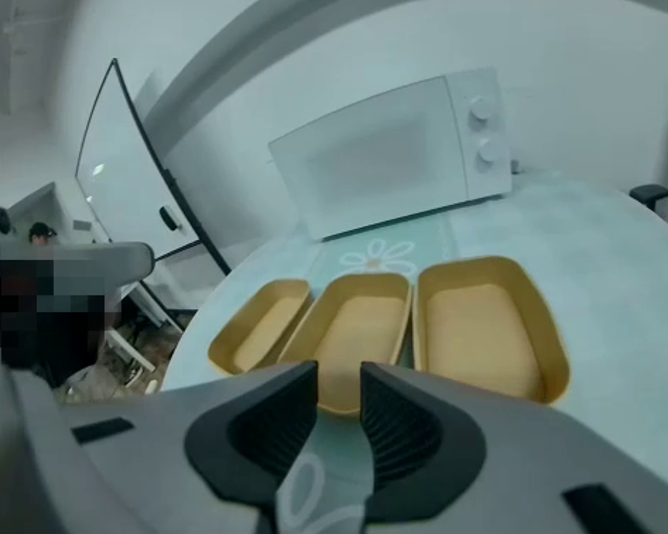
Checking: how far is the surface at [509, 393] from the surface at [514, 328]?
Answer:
6.7cm
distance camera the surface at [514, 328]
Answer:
16.7cm
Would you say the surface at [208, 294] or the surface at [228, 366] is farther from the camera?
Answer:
The surface at [208, 294]
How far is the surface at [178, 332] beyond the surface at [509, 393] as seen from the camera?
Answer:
190.4cm
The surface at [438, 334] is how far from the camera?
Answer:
20.6cm
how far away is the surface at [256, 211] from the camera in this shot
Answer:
104.9cm
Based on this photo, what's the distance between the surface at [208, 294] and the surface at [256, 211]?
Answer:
113.9cm
